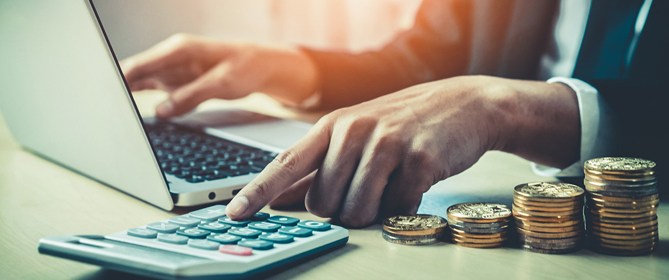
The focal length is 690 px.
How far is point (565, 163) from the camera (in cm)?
53.4
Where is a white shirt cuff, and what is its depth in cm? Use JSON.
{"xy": [588, 128], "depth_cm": 51.8}
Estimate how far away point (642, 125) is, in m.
0.52
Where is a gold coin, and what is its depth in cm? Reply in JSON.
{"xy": [620, 165], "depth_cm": 38.1}
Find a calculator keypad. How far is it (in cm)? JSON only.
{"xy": [230, 231], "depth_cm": 38.3}
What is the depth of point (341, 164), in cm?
43.4
